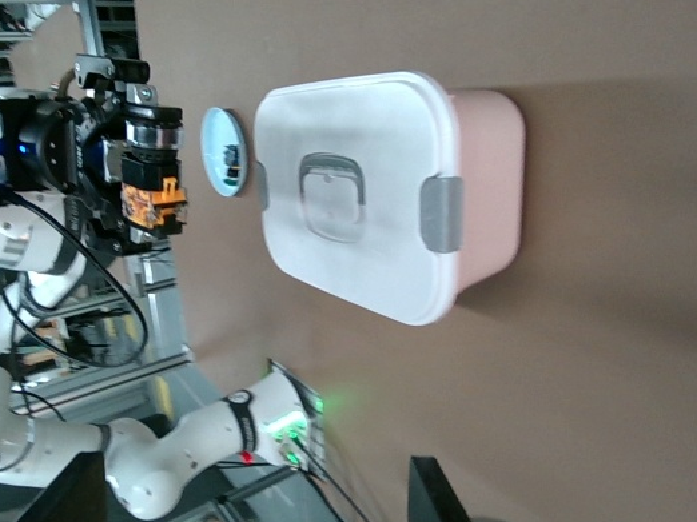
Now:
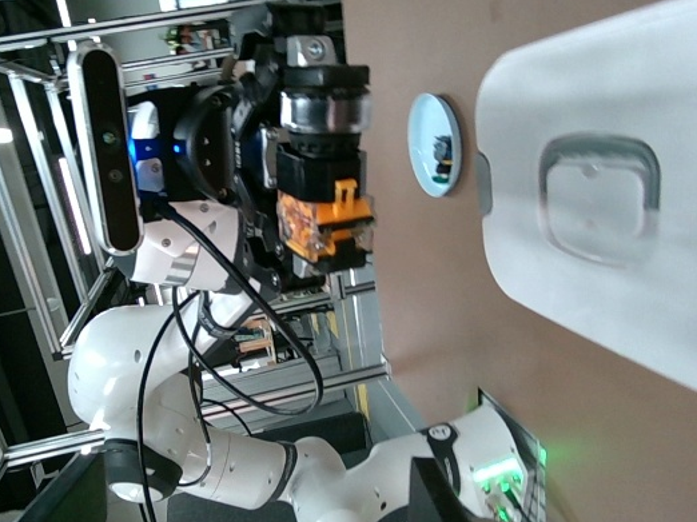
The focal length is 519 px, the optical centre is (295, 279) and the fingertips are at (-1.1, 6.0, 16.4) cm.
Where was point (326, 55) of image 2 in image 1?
[152, 97]
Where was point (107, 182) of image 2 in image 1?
out of view
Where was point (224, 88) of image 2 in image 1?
[67, 106]
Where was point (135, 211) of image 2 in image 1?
out of view
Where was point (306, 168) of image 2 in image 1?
[144, 169]
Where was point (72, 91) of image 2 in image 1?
out of view
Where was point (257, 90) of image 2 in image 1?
[101, 113]
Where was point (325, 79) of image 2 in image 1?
[154, 115]
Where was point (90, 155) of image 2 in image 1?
out of view
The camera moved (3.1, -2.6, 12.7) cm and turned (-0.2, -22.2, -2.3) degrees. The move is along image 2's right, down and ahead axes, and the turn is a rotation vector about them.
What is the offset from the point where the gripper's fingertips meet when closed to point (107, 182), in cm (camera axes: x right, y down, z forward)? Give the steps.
Same point in image 1: out of view, so can't triangulate
Depth ~ 28.9 cm
Right of the camera ~ -10.6 cm
Down from the camera ~ -5.5 cm
Offset = (right, down, depth) - fingertips = (-10.6, -5.5, 28.9) - (-1.1, 6.0, 16.4) = (-9.5, -11.5, 12.5) cm
Between the fingers? no
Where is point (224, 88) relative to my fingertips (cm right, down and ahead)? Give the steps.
Same point in image 1: (67, 106)
Lens distortion: small
Without the rotation = (67, 106) rotated by (0.2, 22.2, 2.3) degrees = (287, 114)
Parallax in x = 287 - 224 = 63 px
Pixels from centre = 287 - 295 = -8 px
Depth = (focal length * move right - pixels from centre * move ahead) / parallax = (519 * 3.1 - (-8) * 12.7) / 63 = (1608.9 - (-101.6)) / 63 = 1710.5 / 63 = 27.2 cm
Right of the camera = (x - centre x) * depth / focal length = (224 - 295) * 27.2 / 519 = -3.7 cm
Down from the camera = (y - centre y) * depth / focal length = (88 - 279) * 27.2 / 519 = -10.0 cm
Offset = (right, down, depth) - fingertips = (-3.7, -10.0, 27.2) - (-1.1, 6.0, 16.4) = (-2.6, -16.0, 10.8) cm
Between the fingers? no
